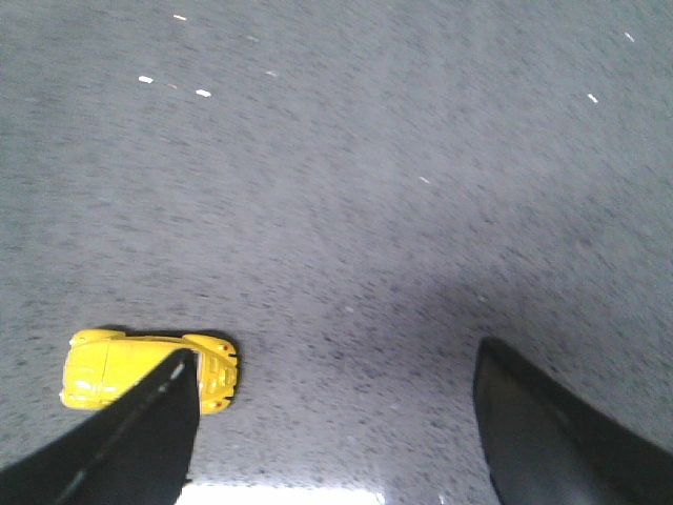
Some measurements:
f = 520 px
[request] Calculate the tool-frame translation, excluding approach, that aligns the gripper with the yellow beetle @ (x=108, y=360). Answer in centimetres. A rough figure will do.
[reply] left: 13 centimetres, then down: 10 centimetres
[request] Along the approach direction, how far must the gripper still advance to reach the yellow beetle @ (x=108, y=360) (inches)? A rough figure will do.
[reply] about 6 inches
